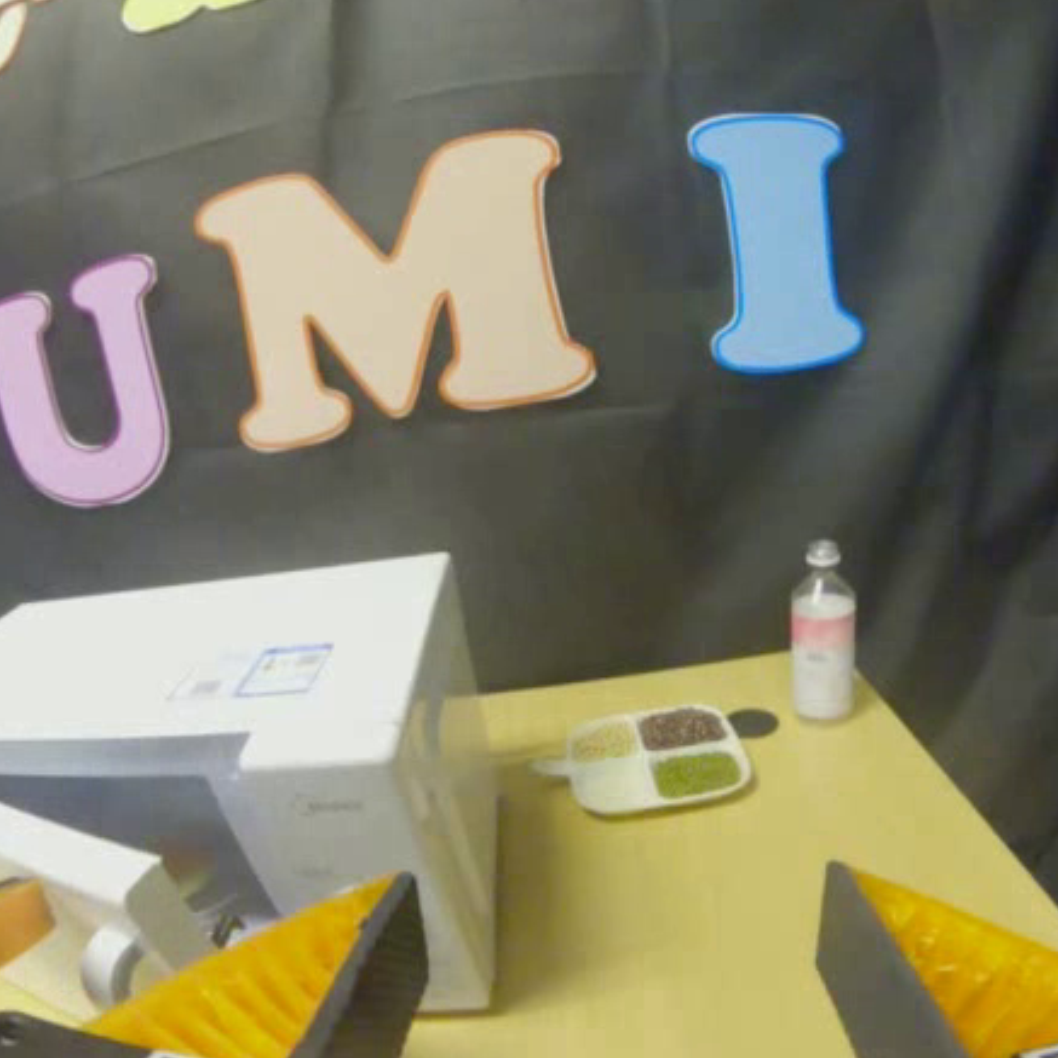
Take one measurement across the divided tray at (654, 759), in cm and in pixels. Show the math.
Physical size ≈ 17.1 cm
Opposite edges: (558, 774), (743, 748)
Size in pixels = √((743 − 558)² + (774 − 748)²) = 187 px
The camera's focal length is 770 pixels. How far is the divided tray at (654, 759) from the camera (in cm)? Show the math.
Distance from the camera = focal length × physical size ÷ size in pixels = 770 × 17.1 ÷ 187 = 70.4 cm
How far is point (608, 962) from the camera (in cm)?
46.3
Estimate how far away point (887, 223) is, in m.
0.688
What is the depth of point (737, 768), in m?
0.656
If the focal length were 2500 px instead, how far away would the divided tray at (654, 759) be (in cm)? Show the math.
Distance from the camera = focal length × physical size ÷ size in pixels = 2500 × 17.1 ÷ 187 = 228.6 cm
